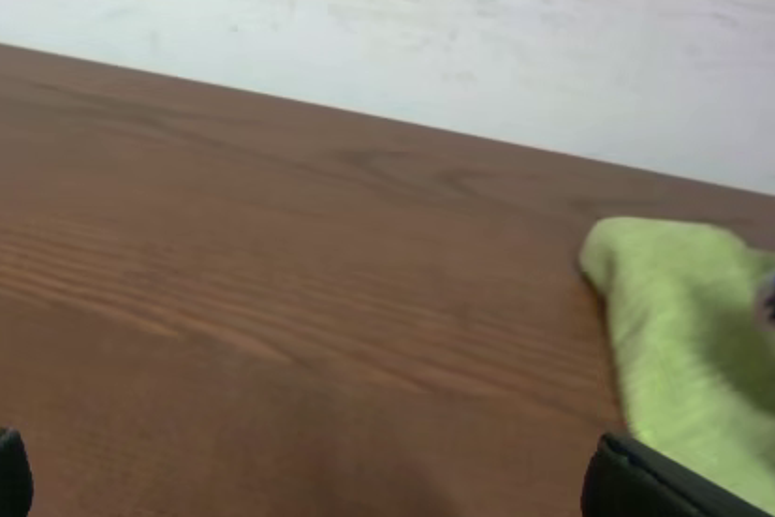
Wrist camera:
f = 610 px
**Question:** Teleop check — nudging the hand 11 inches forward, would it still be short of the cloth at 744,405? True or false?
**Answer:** False.

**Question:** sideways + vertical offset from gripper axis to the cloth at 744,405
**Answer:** Right 250 millimeters, then down 156 millimeters.

